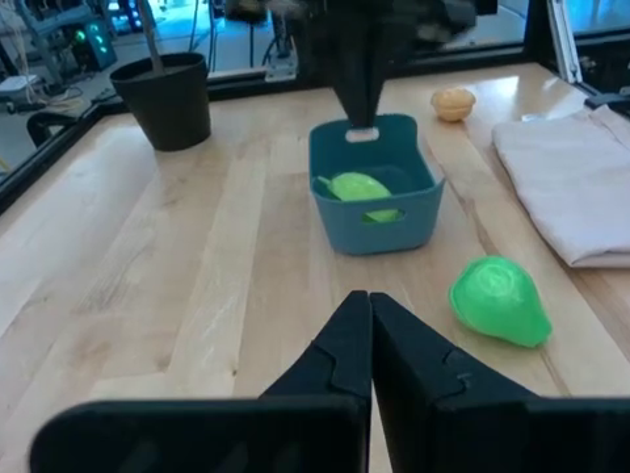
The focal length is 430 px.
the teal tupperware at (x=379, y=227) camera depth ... 32 cm
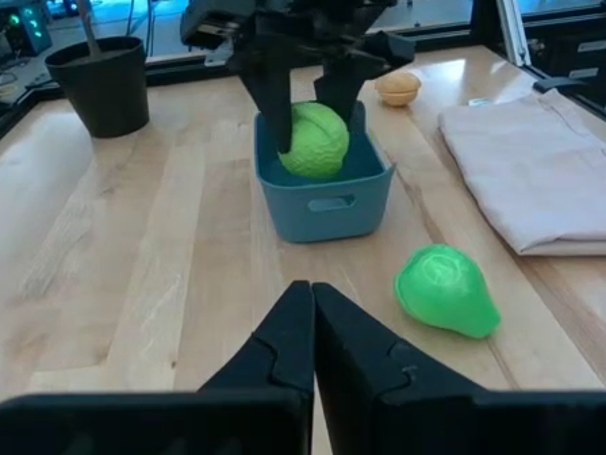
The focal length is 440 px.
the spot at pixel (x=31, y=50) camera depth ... 427 cm
